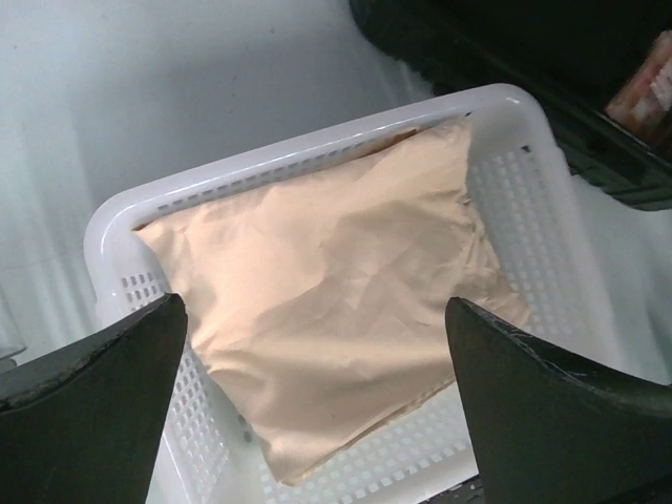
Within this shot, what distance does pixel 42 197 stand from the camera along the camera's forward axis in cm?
36.1

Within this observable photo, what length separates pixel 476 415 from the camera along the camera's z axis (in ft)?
0.398

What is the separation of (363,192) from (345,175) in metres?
0.031

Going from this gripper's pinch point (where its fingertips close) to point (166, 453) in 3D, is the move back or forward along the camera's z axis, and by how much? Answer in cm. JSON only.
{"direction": "forward", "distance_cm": 13.5}

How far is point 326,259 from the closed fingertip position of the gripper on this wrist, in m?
0.209

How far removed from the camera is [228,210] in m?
0.297

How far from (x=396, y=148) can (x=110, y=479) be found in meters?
0.270

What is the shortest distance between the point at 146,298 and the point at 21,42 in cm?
24.9

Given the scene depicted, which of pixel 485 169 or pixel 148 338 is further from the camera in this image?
pixel 485 169

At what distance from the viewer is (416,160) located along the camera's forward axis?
1.095 feet

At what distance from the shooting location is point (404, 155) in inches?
12.72

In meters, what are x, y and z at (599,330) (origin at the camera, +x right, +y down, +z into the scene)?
(0.209, 0.062, 0.364)

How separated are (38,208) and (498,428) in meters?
0.388

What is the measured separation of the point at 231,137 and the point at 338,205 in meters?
0.131

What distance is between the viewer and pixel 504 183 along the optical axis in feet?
1.279

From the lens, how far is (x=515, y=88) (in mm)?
348

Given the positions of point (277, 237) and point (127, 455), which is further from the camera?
point (277, 237)

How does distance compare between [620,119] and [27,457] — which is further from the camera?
[620,119]

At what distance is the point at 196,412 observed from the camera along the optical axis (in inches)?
13.18

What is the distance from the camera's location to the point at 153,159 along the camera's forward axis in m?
0.384

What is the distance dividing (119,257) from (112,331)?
20.2 cm

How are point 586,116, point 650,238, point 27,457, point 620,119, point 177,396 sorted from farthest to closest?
point 650,238 → point 620,119 → point 586,116 → point 177,396 → point 27,457

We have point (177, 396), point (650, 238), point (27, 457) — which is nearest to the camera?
point (27, 457)

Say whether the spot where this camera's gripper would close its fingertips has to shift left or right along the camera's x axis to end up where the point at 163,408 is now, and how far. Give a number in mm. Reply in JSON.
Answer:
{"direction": "left", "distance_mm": 41}

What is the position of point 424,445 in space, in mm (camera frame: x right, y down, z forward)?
(74, 163, 381)

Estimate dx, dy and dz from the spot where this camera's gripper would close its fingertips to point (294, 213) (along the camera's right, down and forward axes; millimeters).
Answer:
(-22, -45, 171)

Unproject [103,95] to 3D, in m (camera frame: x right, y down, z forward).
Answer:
(-0.199, -0.134, 0.376)
